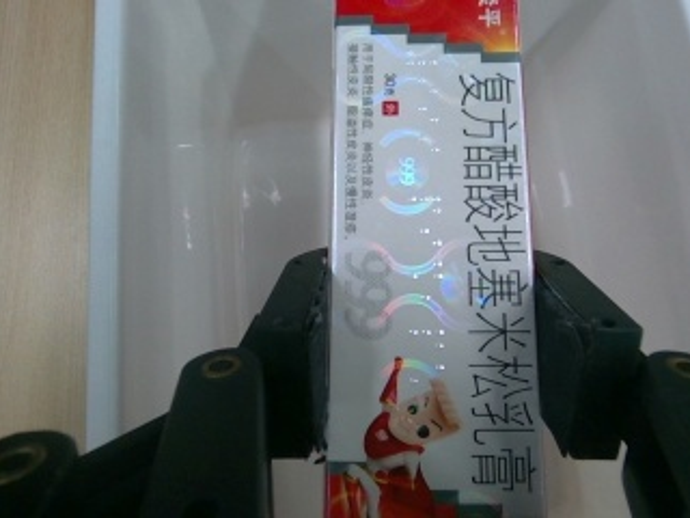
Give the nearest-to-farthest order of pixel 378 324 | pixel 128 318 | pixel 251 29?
1. pixel 378 324
2. pixel 128 318
3. pixel 251 29

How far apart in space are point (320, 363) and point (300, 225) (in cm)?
16.3

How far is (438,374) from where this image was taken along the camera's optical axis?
0.282 ft

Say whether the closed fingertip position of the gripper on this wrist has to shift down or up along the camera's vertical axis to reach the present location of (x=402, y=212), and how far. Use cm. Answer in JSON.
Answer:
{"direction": "up", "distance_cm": 1.8}

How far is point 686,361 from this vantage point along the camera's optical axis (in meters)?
0.067

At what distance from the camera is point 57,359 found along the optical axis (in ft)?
0.753

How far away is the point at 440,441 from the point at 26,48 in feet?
0.973

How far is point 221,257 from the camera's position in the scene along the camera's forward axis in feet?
0.793

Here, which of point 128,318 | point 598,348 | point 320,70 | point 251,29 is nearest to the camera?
point 598,348

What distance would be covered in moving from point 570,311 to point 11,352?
0.249 metres

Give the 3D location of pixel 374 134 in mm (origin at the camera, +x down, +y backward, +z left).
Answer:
(-26, -97, -6)

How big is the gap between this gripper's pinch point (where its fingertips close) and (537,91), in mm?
165

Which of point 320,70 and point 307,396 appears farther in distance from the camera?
point 320,70

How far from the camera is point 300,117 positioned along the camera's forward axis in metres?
0.247

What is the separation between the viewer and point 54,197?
0.807ft

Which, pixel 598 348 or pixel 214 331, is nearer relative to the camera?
pixel 598 348

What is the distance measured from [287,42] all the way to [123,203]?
12.3 cm

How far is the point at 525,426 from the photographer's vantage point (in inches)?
3.22

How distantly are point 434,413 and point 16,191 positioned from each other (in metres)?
0.249

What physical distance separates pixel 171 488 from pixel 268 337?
27 mm

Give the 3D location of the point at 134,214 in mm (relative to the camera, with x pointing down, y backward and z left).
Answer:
(-11, -125, 54)

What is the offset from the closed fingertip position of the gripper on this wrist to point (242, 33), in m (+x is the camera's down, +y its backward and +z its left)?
(-0.101, -0.084, 0.060)

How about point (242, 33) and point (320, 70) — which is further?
point (320, 70)

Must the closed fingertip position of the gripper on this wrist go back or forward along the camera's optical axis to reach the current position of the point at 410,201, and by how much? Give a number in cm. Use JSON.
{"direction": "back", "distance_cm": 1.8}

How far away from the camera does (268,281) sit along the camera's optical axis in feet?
0.782

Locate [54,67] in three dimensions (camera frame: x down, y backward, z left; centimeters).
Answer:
(-10.2, -26.1, 15.3)

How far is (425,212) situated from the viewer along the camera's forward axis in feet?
0.303
